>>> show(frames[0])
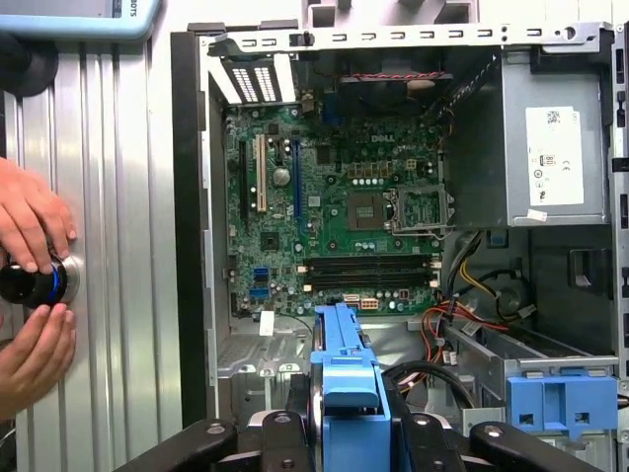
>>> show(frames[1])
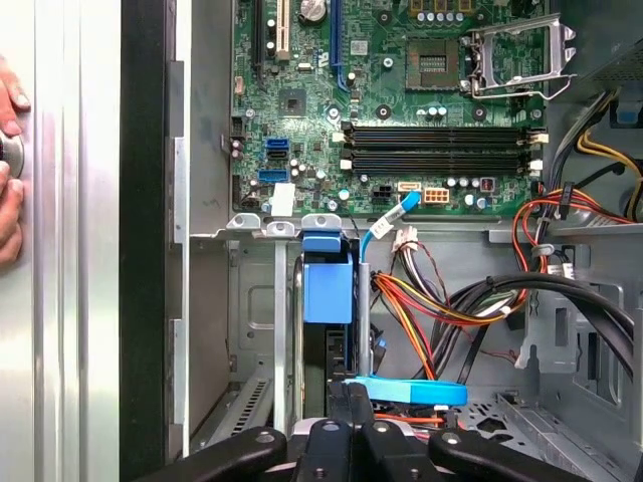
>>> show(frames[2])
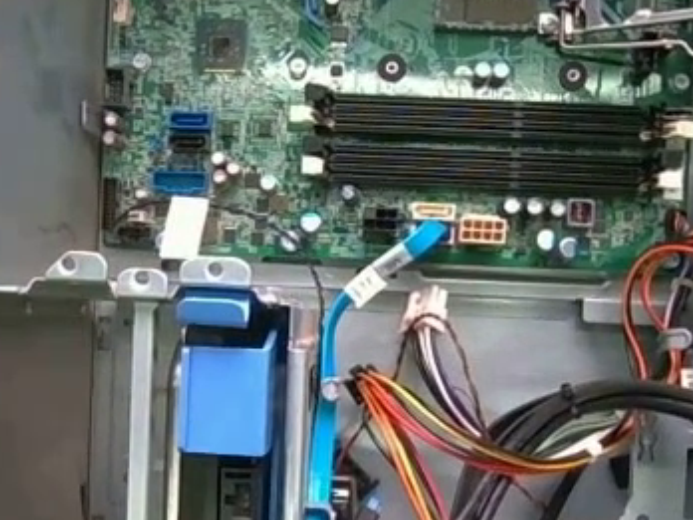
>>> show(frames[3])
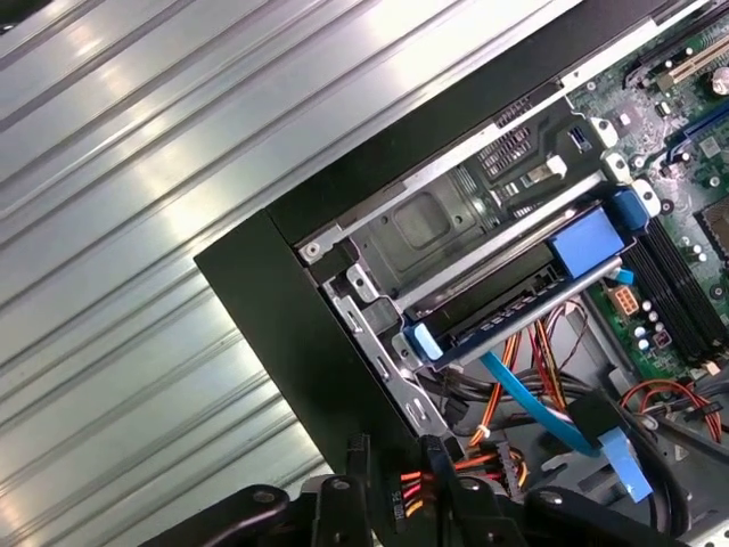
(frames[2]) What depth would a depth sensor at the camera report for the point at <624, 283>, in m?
about 0.317 metres
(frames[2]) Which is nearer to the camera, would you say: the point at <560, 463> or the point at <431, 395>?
the point at <560, 463>
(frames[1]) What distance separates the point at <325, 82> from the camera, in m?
about 0.317 metres
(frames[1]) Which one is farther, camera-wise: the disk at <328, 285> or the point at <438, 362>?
the point at <438, 362>
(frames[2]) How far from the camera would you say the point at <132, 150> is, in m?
about 0.340 metres
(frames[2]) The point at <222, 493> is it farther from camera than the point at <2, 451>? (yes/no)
no
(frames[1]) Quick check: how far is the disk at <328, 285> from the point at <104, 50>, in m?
about 0.312 metres
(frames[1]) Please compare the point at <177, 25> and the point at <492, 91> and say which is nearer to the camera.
the point at <177, 25>
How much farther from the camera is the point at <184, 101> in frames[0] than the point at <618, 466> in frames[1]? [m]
0.066 metres
